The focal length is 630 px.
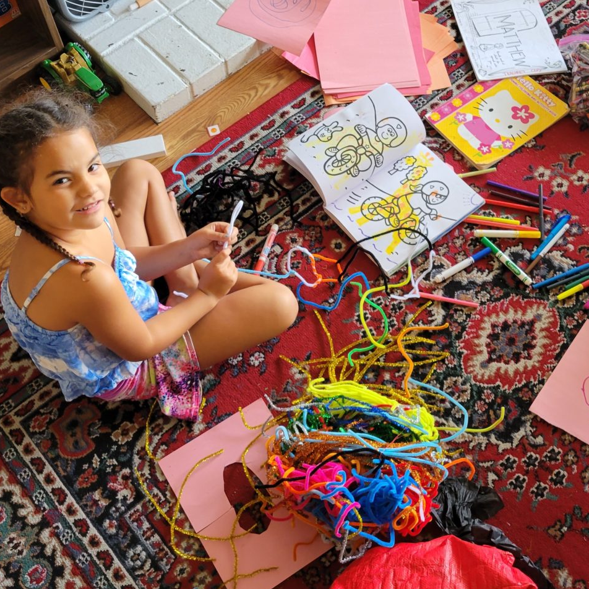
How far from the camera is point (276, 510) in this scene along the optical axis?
1.07m

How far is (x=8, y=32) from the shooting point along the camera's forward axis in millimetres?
1469

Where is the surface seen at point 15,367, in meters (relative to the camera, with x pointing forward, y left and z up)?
(1.19, 0.53, -0.14)

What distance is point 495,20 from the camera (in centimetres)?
156

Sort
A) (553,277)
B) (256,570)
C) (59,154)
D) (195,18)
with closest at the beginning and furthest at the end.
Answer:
(59,154), (256,570), (553,277), (195,18)

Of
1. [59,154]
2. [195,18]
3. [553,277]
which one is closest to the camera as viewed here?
[59,154]

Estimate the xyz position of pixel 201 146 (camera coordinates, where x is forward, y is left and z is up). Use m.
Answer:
(1.43, 0.21, 0.33)

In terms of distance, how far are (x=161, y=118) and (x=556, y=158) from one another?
889mm

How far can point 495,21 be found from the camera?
1558 millimetres

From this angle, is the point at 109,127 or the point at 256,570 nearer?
the point at 256,570

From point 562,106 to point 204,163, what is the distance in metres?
0.82

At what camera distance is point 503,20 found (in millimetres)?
1556

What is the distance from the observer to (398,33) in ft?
5.02

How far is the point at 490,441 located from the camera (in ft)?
3.69

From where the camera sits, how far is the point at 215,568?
3.41 feet

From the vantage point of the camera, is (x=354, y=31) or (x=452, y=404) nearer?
(x=452, y=404)

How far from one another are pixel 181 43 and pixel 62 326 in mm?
877

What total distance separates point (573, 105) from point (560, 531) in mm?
907

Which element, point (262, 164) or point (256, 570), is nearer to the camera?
point (256, 570)

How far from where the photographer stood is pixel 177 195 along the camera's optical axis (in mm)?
1358

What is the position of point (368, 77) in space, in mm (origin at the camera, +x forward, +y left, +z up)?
(1467, -171, 501)

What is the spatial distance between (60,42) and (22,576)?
44.8 inches

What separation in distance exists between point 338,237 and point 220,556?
65 centimetres
